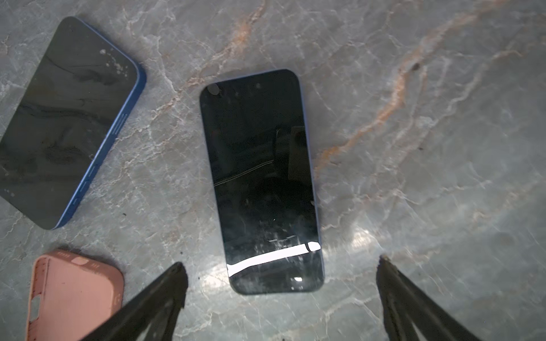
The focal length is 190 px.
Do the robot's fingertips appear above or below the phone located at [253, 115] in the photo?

Below.

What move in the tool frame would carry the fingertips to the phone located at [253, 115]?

17 mm left; 56 mm up; 70 mm forward.

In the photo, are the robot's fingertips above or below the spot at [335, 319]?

Above.

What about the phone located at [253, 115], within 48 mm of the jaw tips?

No.

